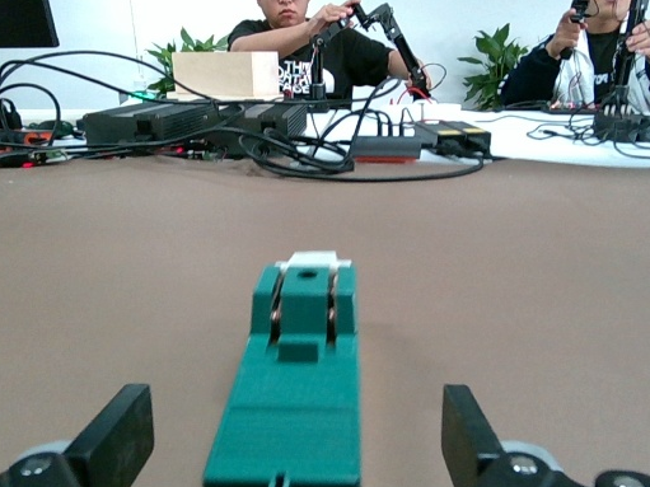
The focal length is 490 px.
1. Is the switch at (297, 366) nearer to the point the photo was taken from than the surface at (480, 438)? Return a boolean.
False
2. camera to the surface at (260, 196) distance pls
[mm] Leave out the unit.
493
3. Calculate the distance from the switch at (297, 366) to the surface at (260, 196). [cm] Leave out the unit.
33.5
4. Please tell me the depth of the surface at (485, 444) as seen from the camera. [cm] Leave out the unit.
11.7
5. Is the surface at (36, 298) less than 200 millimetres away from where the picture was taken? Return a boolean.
False
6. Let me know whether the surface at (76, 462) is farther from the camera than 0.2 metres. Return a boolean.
False
